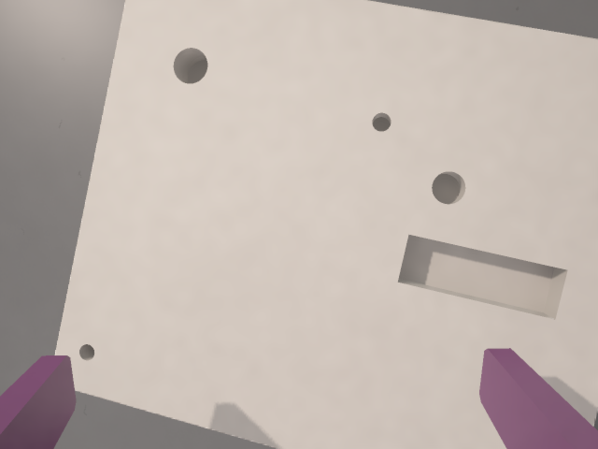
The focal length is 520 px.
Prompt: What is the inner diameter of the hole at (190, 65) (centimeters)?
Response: approx. 1.1 cm

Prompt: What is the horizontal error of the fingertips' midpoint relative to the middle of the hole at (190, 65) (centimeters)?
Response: approx. 8.8 cm

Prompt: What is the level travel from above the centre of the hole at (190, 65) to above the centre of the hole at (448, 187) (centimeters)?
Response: approx. 8.2 cm

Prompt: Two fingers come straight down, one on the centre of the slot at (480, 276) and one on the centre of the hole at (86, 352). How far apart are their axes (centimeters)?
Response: approx. 11.9 cm

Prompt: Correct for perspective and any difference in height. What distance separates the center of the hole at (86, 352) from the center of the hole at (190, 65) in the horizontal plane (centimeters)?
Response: approx. 9.2 cm

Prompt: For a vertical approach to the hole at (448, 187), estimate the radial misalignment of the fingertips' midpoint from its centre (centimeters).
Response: approx. 6.2 cm

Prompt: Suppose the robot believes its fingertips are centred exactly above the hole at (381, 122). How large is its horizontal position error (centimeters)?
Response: approx. 6.8 cm

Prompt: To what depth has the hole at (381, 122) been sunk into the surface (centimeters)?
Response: approx. 0.6 cm

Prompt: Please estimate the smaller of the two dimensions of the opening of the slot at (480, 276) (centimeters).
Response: approx. 1.4 cm

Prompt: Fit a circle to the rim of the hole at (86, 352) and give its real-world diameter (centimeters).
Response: approx. 0.5 cm

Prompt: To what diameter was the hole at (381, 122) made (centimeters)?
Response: approx. 0.5 cm

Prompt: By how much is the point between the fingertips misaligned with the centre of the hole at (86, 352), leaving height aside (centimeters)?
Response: approx. 6.5 cm

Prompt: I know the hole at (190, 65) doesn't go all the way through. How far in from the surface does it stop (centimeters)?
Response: approx. 1.2 cm

